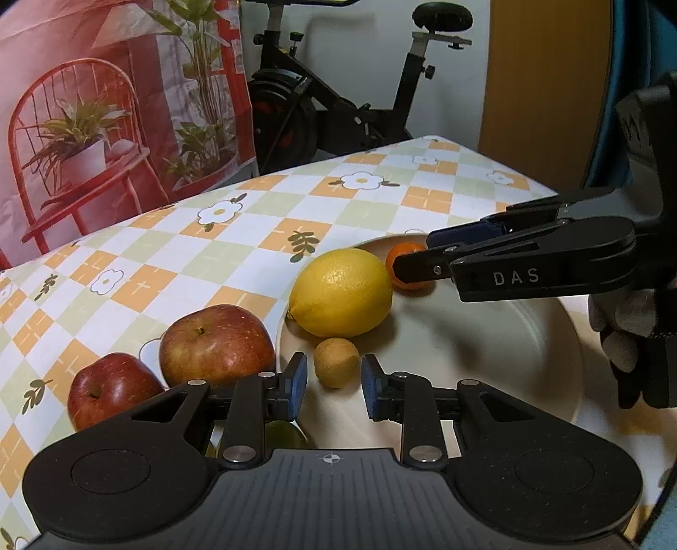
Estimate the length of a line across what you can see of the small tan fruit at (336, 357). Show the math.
True span ≈ 2.9 cm
Edge pixels: (336, 337), (336, 388)
Apparent span = 388 - 337 = 51 px
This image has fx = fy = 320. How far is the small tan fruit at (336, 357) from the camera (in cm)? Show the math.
Distance from the camera = focal length · true span / apparent span = 320 · 2.9 / 51 = 18.2 cm
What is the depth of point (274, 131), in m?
1.242
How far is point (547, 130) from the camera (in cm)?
58.6
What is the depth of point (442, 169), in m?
0.415
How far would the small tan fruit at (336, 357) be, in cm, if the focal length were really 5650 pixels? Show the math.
Distance from the camera = focal length · true span / apparent span = 5650 · 2.9 / 51 = 321.3 cm
